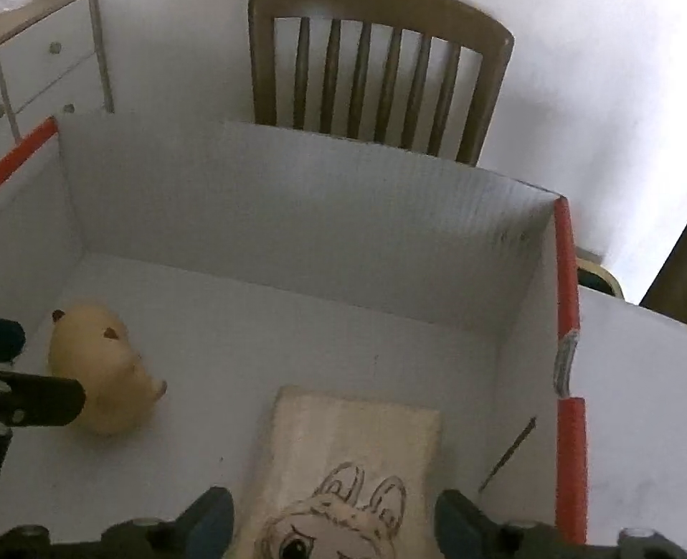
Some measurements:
please estimate depth for the brown wooden chair located at x=386, y=2
0.83 m

distance camera the spot at x=15, y=501
0.21 m

which one is more distant the spot at x=670, y=454 or the spot at x=494, y=85
the spot at x=494, y=85

How far back from the lens is the spot at x=403, y=189?
0.26 m

Looking from the camera, how much further away is the spot at x=480, y=390 than the spot at x=313, y=419?
0.05 m

Would the spot at x=193, y=143 be more than 0.5 m from the camera in this shot? Reply YES or NO.
NO

